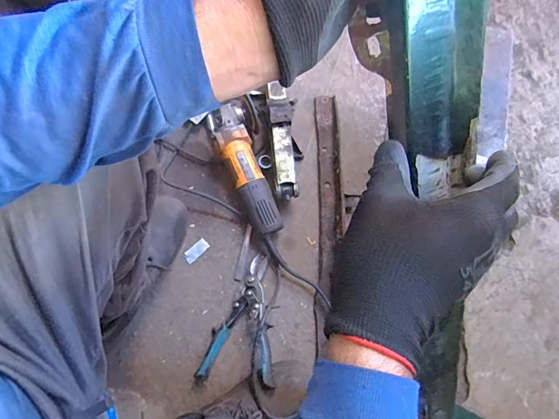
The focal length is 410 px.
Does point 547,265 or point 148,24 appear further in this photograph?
point 547,265

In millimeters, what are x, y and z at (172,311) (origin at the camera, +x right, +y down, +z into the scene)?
(-199, 189, 758)

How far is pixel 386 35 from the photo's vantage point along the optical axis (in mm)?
307

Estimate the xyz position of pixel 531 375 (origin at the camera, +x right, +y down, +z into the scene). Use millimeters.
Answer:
(458, 301, 741)

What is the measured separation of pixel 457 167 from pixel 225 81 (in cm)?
20.3

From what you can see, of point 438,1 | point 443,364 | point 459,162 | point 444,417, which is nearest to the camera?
point 438,1

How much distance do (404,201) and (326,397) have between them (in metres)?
0.12

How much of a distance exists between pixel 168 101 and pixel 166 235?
19.75 inches

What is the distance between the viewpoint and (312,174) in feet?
2.75

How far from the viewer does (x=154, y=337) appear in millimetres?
742

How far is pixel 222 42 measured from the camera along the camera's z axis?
0.24 m

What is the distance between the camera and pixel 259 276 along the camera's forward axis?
767 mm

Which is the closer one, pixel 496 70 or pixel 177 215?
pixel 496 70

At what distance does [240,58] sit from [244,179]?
51.4 cm

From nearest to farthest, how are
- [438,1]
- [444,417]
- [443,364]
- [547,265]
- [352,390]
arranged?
[352,390] → [438,1] → [443,364] → [444,417] → [547,265]

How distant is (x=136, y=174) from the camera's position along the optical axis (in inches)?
15.77

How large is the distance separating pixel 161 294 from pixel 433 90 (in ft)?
2.06

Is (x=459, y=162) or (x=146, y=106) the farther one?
(x=459, y=162)

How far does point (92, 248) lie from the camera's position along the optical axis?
1.241 feet

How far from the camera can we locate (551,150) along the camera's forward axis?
86.9 cm

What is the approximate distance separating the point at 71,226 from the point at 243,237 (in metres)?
0.46

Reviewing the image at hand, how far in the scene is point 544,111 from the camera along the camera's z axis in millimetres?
893

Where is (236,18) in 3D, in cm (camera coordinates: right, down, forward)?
(-2.4, -10.9, 23.3)
